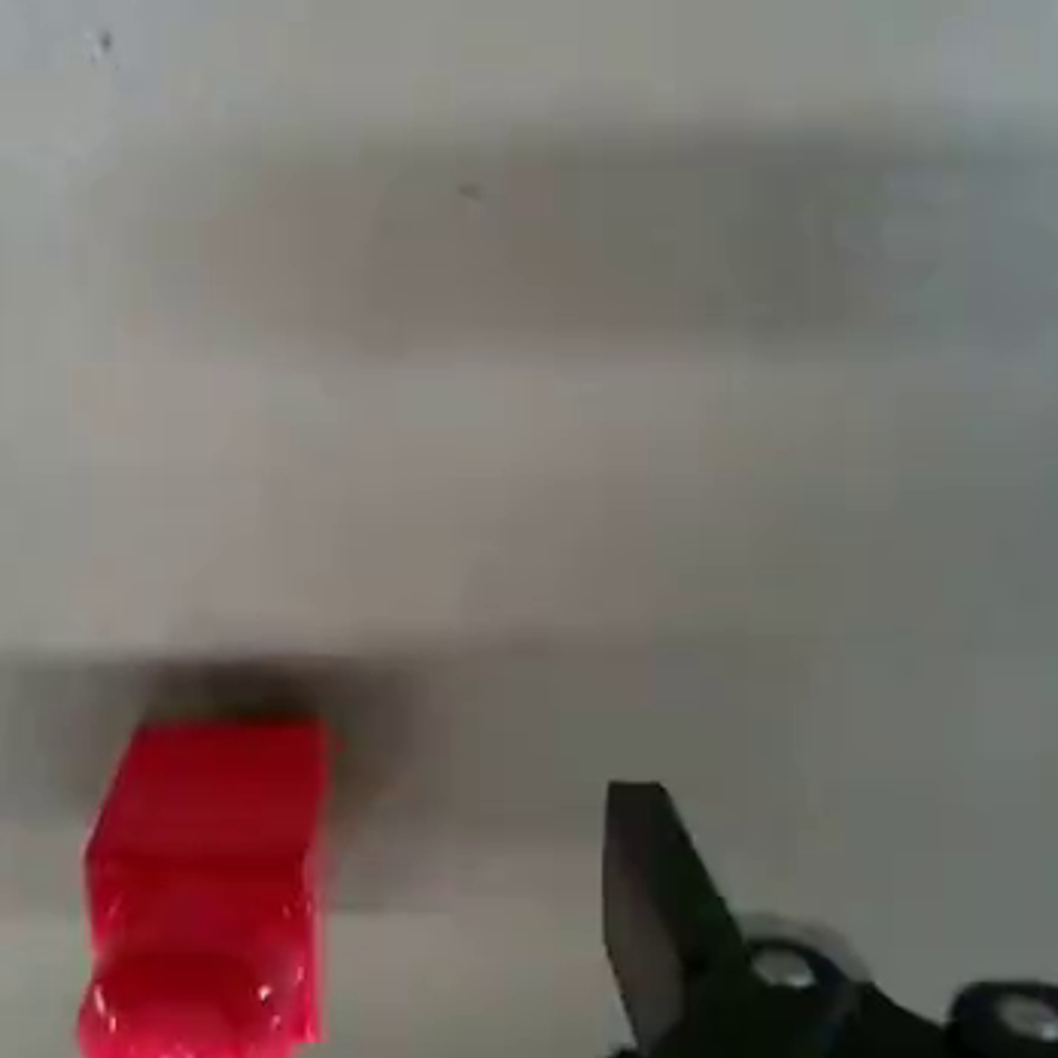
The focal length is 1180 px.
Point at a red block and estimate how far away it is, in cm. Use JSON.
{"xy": [199, 1004], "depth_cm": 13.8}
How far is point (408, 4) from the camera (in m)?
0.162
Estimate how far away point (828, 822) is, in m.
0.191
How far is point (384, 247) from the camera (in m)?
0.170
